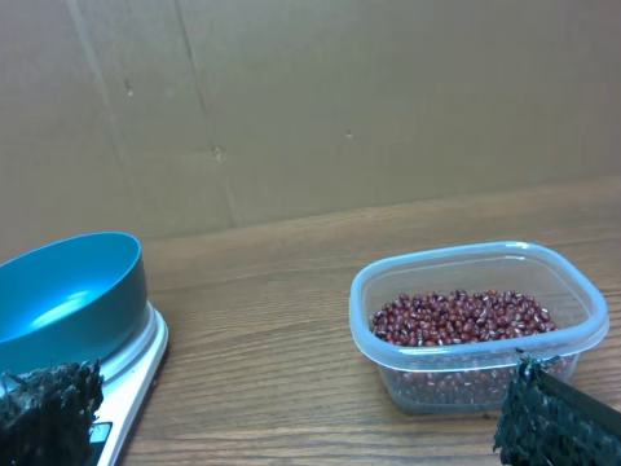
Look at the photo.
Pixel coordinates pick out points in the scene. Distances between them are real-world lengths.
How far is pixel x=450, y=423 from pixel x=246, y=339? 196mm
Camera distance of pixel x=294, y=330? 399mm
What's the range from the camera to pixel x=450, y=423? 282mm
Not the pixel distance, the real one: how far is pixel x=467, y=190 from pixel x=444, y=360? 419mm
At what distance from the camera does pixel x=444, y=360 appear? 243mm
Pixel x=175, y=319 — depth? 451mm
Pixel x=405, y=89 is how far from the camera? 553mm
